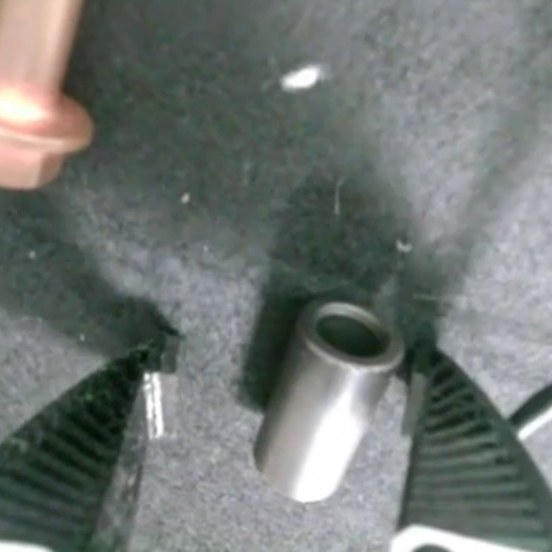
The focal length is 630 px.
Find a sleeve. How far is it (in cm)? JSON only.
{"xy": [327, 402], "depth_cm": 12.2}
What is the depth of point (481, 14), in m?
0.10
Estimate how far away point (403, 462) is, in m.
0.15
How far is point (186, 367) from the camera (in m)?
0.14
